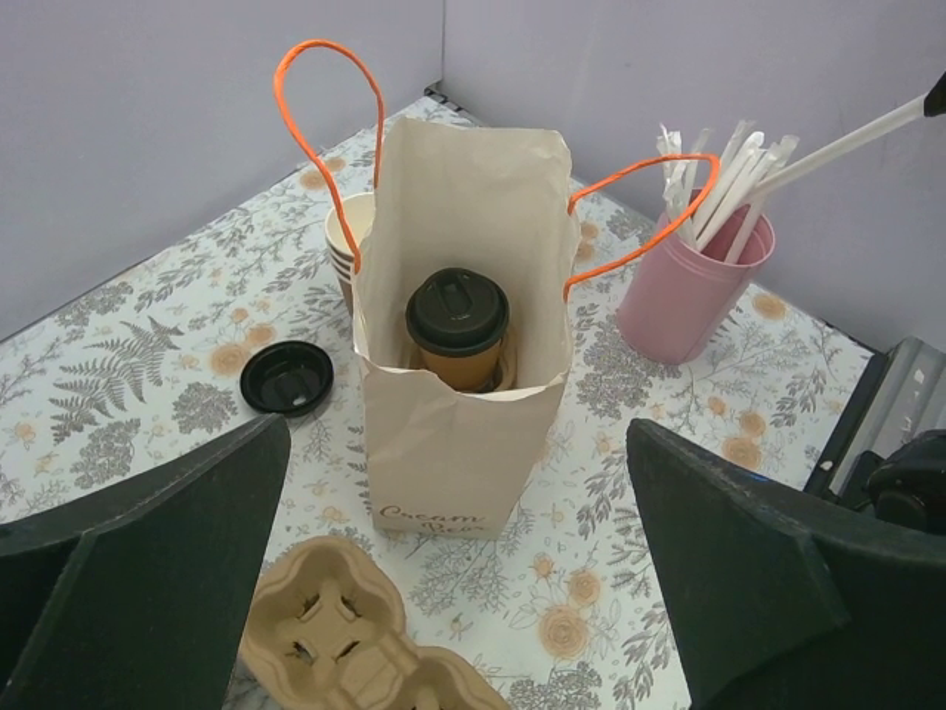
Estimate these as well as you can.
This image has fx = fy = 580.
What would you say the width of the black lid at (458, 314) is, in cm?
About 8.5 cm
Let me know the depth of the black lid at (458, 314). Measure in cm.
About 48.3 cm
